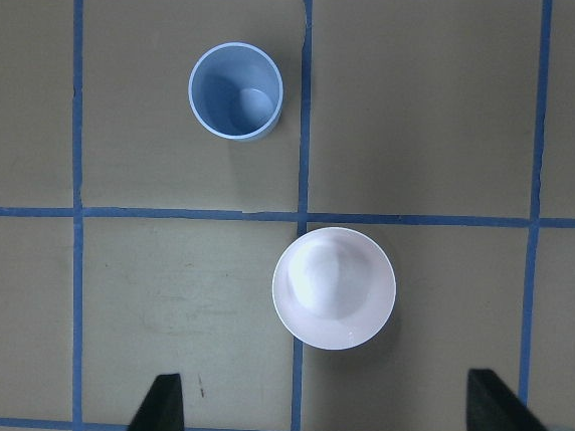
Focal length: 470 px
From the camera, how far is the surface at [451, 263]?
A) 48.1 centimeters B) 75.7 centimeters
A) 48.1 centimeters
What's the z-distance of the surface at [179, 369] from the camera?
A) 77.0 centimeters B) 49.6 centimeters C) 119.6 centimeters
B) 49.6 centimeters
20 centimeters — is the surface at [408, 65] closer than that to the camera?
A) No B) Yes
A) No
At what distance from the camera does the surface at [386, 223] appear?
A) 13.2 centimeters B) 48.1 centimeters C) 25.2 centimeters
B) 48.1 centimeters
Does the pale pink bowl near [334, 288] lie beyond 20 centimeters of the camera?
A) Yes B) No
A) Yes
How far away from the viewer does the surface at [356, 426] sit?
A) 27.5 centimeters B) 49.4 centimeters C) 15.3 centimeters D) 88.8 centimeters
B) 49.4 centimeters
